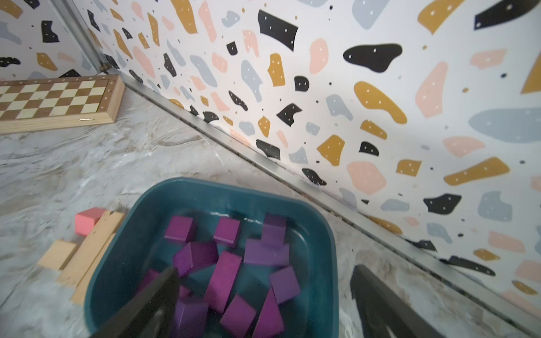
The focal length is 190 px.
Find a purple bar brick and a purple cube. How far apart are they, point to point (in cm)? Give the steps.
Purple bar brick: at (224, 275), depth ≈ 23.6 cm
Purple cube: at (237, 318), depth ≈ 20.3 cm
Gap across the image ≈ 3.4 cm
Depth gap = 23.6 − 20.3 = 3.3 cm
Straight-line distance = √(gap across the image² + depth gap²) = √(3.4² + 3.3²) = 4.7 cm
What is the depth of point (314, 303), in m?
0.23
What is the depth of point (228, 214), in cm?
28.6
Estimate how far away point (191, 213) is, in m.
0.29
